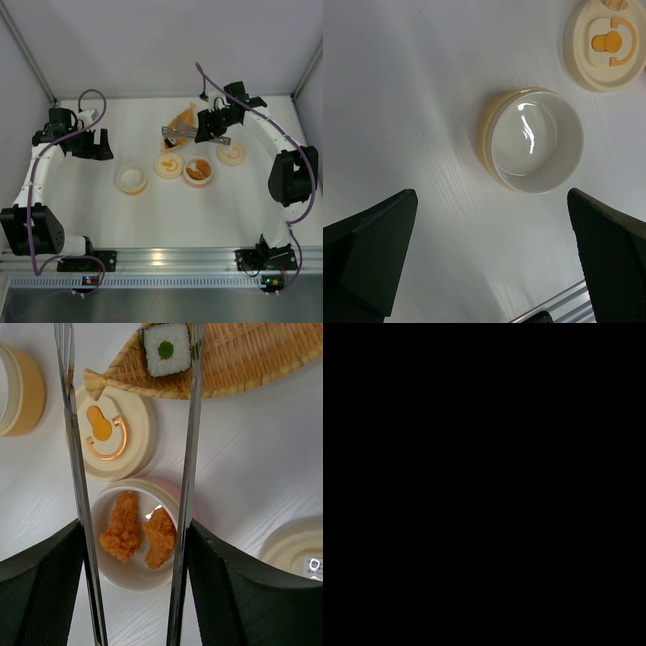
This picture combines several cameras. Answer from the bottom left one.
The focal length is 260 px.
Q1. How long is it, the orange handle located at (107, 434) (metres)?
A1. 0.040 metres.

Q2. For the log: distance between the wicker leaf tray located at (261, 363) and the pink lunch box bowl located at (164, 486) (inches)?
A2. 5.4 inches.

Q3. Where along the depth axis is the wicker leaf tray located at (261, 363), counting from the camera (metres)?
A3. 0.220 metres.

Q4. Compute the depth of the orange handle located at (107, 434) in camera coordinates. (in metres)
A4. 0.289 metres.

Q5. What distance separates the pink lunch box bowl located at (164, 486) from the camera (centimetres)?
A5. 26.2 centimetres.

